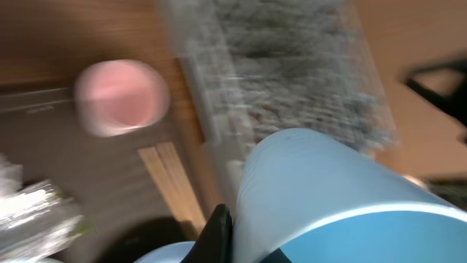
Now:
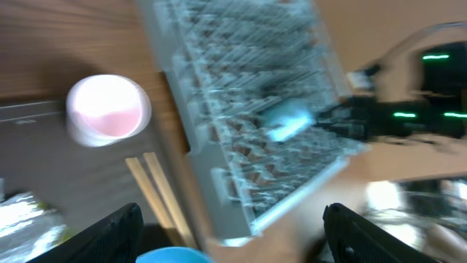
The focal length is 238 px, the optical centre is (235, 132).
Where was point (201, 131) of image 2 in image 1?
[216, 121]
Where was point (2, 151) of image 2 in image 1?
[17, 139]
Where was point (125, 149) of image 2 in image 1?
[139, 139]
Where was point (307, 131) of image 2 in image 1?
[330, 123]
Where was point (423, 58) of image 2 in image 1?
moved
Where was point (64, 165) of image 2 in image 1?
[78, 154]
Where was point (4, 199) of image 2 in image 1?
[22, 186]
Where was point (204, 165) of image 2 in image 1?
[220, 157]
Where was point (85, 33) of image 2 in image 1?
[98, 17]
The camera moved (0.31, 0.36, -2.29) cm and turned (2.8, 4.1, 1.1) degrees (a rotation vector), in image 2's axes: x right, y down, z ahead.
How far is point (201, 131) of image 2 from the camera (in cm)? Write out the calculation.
Match in image 1: (216, 121)
Lens distortion: small
Without the rotation = (216, 121) rotated by (-2.8, -4.1, -1.1) degrees = (199, 133)
Shift in x = 199 - 201 = -2 px, too small to triangulate
Depth: about 36.8 cm
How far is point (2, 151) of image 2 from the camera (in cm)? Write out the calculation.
Match in image 1: (17, 139)
Lens distortion: small
Without the rotation = (17, 139) rotated by (-2.8, -4.1, -1.1) degrees = (-17, 156)
Shift in x = -17 - 2 = -19 px
Pixels from centre = -17 - 235 = -252 px
Depth = (focal length * move right - pixels from centre * move ahead) / shift = (238 * 0.31 - (-252) * (-2.29)) / (-19) = (73.78 - 577.08) / (-19) = -503.3 / (-19) = 26.5 cm
